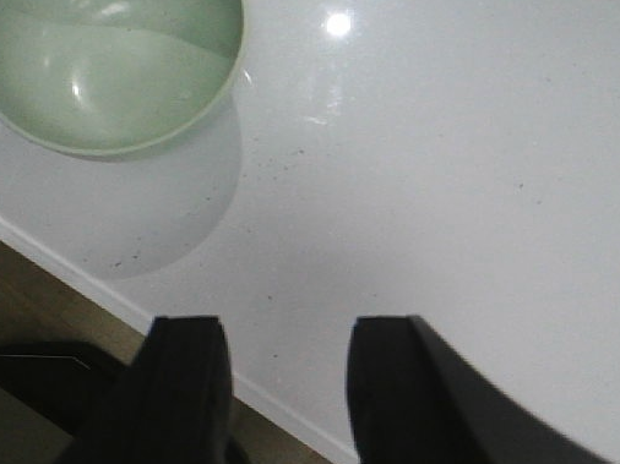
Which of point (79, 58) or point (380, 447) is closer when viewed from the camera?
point (380, 447)

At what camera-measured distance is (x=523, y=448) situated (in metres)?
0.076

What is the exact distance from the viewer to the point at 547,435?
0.080 m

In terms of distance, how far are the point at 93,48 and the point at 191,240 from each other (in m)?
0.122

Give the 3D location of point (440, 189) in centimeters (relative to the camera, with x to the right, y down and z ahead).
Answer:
(7.1, -2.4, 33.3)

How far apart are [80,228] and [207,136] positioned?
0.277ft

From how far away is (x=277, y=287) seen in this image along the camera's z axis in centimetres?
31.6

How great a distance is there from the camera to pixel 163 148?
28.2 cm

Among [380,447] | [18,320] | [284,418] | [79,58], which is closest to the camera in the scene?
[380,447]

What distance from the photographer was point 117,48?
13.00 inches

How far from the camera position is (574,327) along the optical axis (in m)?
0.320

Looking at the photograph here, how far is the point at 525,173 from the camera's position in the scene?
0.338 metres

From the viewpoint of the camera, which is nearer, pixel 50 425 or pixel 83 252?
pixel 83 252

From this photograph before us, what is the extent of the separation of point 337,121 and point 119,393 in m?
0.268

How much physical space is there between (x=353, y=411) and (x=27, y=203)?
10.53 inches

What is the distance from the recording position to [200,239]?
319 millimetres

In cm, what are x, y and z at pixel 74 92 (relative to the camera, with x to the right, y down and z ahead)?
(-12.8, -7.6, 31.9)

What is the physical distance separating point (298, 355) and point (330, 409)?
3.0cm

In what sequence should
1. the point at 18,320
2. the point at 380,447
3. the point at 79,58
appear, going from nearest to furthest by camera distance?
the point at 380,447
the point at 79,58
the point at 18,320

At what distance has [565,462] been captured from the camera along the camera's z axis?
0.075 metres

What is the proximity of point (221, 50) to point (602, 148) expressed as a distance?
21.6cm

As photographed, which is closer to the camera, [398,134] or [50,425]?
[398,134]

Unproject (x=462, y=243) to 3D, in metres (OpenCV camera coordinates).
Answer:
(0.081, 0.006, 0.327)
